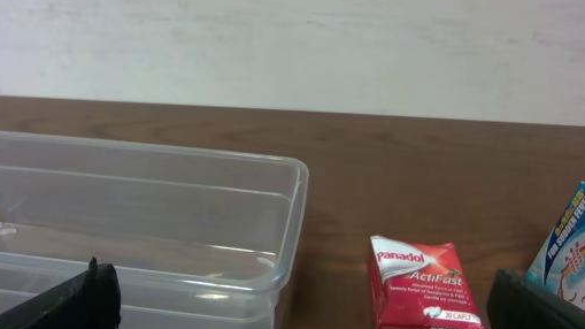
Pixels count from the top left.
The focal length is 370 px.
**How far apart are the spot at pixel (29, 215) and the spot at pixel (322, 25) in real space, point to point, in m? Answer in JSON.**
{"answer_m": 0.422}

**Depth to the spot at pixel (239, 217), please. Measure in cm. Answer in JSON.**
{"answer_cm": 32.5}

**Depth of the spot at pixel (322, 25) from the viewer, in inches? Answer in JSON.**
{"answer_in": 21.1}

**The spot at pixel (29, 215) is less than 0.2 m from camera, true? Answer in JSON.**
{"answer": false}

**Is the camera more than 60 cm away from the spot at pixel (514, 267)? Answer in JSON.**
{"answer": false}

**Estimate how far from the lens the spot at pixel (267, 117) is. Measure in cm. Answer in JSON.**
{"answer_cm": 58.5}

